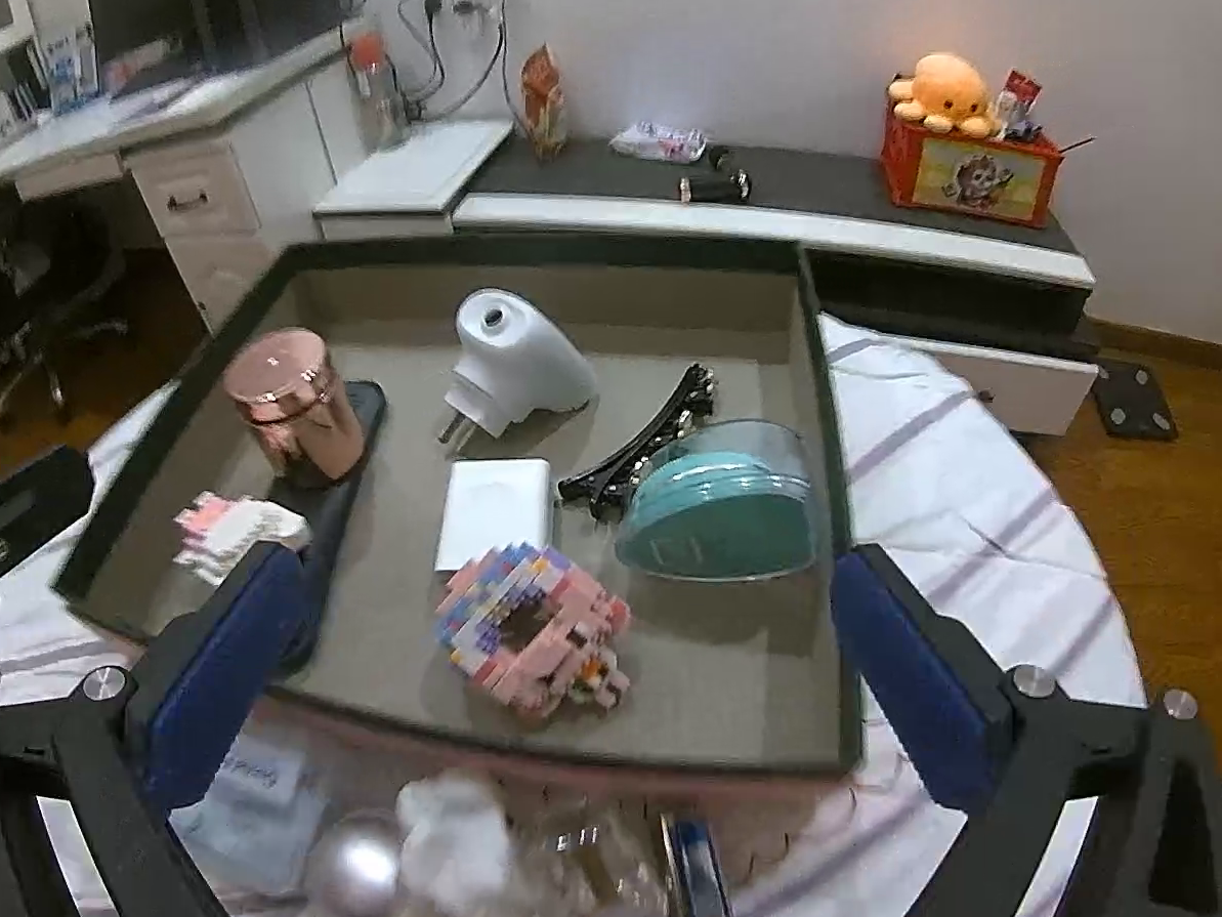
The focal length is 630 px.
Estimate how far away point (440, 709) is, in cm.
19.5
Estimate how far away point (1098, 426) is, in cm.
104.2
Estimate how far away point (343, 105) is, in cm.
120.8
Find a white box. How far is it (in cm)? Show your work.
Location: (495, 511)
Endpoints: (443, 515), (553, 514)
Apparent size = √((553 − 443)² + (515 − 514)²) = 110 px
Physical size ≈ 4.2 cm
Distance from the camera = focal length × physical size / apparent size = 630 × 4.2 / 110 = 24.1 cm
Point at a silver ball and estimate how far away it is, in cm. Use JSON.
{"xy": [354, 873], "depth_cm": 12.8}
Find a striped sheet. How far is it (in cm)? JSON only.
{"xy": [984, 489], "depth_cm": 23.0}
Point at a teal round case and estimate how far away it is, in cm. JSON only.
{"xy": [713, 514], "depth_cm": 19.5}
